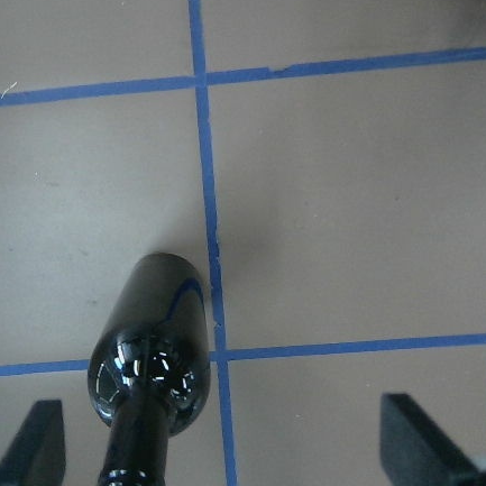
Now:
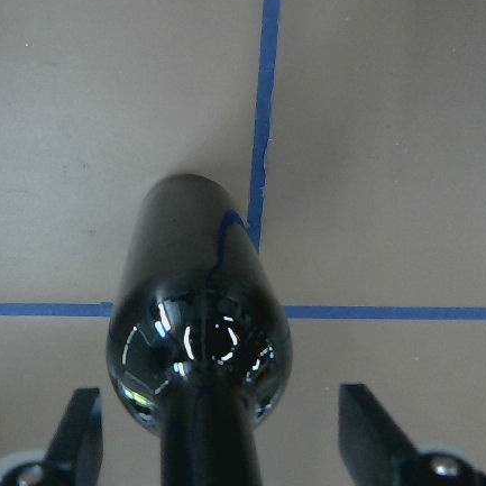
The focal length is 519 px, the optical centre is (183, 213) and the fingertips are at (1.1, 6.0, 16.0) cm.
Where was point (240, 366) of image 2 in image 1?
[168, 384]
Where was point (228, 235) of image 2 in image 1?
[182, 296]
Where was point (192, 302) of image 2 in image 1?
[139, 344]
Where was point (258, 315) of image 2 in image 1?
[184, 351]
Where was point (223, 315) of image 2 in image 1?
[160, 352]
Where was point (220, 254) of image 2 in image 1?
[171, 310]
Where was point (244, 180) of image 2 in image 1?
[203, 253]
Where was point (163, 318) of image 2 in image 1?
[120, 355]
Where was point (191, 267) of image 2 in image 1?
[140, 321]
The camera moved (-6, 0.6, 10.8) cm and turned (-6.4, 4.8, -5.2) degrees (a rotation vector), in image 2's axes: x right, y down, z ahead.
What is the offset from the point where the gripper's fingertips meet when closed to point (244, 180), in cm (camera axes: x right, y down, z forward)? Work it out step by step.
In image 1: (203, 253)
Lens distortion: small
With the camera's turn undone = (203, 253) rotated by (6.4, -4.8, 5.2) degrees = (158, 195)
Shift in x = 158 - 244 = -86 px
Pixels from centre = 158 - 183 = -25 px
Depth = (focal length · move right - pixels from centre · move ahead) / shift = (519 · (-6) - (-25) · 10.8) / (-86) = (-3114 - (-270)) / (-86) = -2844 / (-86) = 33.1 cm
Right of the camera = (x - centre x) · depth / focal length = (244 - 183) · 33.1 / 519 = 3.9 cm
Down from the camera = (y - centre y) · depth / focal length = (180 - 213) · 33.1 / 519 = -2.1 cm
Offset = (right, down, depth) - fingertips = (3.9, -2.1, 33.1) - (1.1, 6.0, 16.0) = (2.8, -8.1, 17.1) cm
Between the fingers? no
